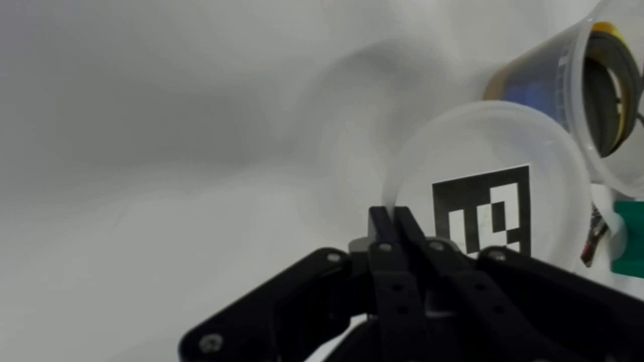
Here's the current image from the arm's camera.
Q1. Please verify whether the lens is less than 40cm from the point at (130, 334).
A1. Yes.

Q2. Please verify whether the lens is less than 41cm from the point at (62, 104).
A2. Yes.

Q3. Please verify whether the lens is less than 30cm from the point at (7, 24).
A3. Yes.

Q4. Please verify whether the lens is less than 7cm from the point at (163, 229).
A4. No.

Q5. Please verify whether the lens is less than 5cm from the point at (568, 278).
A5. No.

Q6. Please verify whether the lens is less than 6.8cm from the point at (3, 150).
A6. No.

